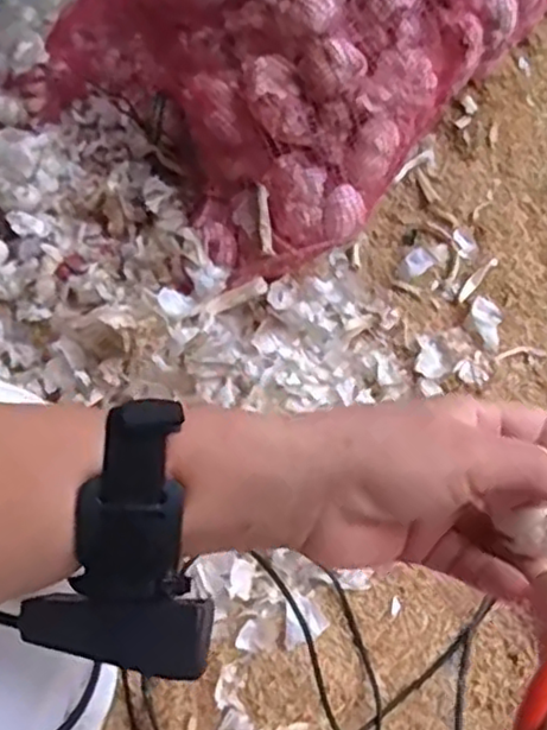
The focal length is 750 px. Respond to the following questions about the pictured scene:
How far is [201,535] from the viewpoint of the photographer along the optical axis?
11.13 inches

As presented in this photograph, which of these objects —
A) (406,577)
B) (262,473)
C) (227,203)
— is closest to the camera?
(262,473)

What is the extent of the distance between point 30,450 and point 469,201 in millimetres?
648

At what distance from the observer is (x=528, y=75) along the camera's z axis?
0.85 m

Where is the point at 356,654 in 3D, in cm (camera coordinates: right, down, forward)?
(7.4, 25.8, 65.1)

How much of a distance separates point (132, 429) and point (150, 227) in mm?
570

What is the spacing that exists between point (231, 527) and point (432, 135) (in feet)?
2.22

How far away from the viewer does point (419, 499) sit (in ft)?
0.91

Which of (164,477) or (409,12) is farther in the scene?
(409,12)

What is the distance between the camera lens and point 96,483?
26.6 cm

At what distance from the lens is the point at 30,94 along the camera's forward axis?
85.1 cm

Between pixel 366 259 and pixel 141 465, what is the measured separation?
0.58 meters

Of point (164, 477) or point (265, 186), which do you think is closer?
point (164, 477)

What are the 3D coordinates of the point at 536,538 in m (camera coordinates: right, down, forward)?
(0.110, 0.073, 0.304)

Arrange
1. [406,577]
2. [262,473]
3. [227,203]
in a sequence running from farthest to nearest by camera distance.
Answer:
[227,203] → [406,577] → [262,473]

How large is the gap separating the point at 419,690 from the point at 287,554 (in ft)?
0.55

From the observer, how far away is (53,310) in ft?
2.54

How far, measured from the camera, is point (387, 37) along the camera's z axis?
28.33 inches

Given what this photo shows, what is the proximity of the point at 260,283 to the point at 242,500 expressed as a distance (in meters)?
0.49

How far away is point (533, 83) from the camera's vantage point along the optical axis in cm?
85.5

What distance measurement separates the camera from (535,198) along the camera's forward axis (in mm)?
813

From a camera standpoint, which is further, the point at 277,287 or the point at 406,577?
the point at 277,287

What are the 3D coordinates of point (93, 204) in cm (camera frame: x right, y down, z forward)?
(-19.0, -16.8, 83.3)
